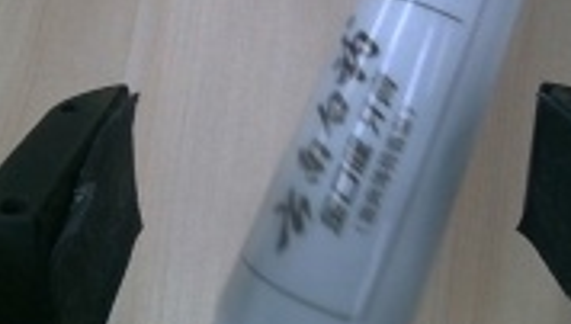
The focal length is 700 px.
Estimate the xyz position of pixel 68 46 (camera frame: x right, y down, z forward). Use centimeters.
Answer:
(-6.3, -3.4, 20.0)

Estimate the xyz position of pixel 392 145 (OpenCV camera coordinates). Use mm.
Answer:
(15, -2, 98)

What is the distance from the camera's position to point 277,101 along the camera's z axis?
0.620ft

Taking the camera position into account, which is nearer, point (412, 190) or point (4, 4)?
point (412, 190)

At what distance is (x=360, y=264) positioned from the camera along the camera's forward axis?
99 millimetres

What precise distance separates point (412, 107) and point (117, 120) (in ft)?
0.133

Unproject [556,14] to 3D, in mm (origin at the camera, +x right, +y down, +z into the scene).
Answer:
(70, -38, 179)

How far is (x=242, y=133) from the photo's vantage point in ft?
0.622

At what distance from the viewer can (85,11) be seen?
0.657 feet

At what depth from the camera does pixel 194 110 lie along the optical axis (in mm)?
192

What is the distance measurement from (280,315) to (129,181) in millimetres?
29

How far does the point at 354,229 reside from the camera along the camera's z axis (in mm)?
99

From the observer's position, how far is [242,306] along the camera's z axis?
0.341ft

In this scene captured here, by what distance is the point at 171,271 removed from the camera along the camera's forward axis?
0.189 metres

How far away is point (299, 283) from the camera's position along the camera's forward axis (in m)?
0.100

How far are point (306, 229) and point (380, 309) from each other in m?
0.015

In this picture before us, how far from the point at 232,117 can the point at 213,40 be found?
23 mm
